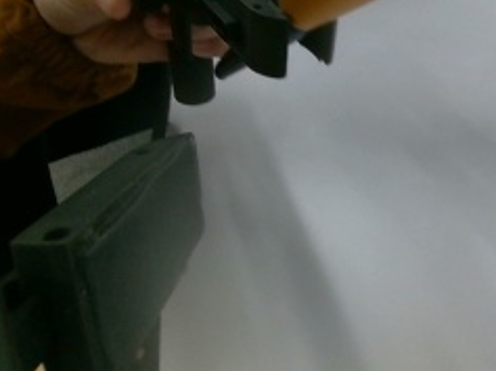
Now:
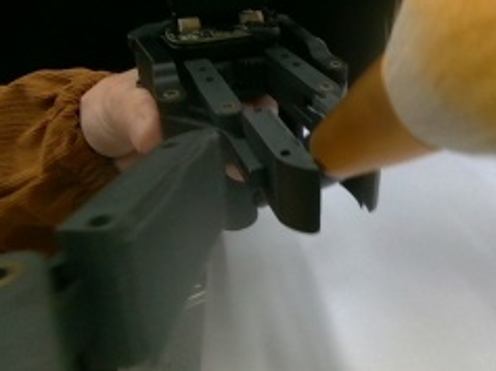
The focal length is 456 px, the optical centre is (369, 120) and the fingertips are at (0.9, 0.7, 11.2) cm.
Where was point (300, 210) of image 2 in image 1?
[269, 57]
